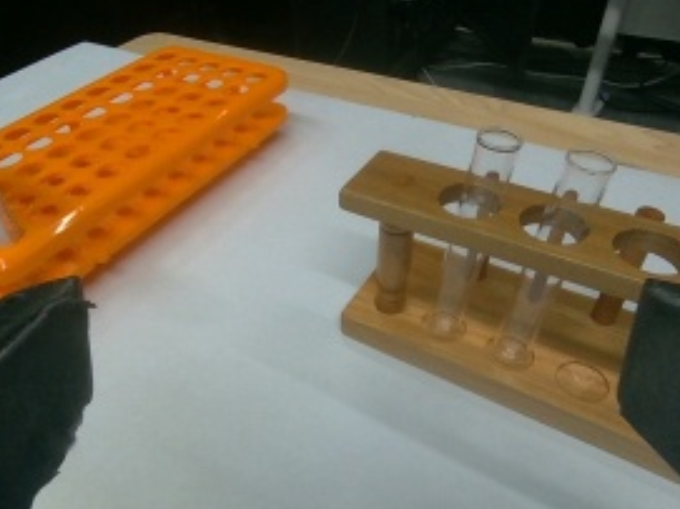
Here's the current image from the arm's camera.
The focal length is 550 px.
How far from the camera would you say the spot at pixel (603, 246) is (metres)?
Approximately 0.181 m.
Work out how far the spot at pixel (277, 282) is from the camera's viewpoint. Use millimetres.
That's 294 mm.
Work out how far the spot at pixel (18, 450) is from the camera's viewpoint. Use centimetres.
6.4 cm, roughly.
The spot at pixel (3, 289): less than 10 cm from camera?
no
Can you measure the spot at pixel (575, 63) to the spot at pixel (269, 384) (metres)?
Best guess: 2.068 m.
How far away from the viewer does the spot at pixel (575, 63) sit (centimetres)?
The camera is 198.4 cm from the spot at pixel (575, 63).
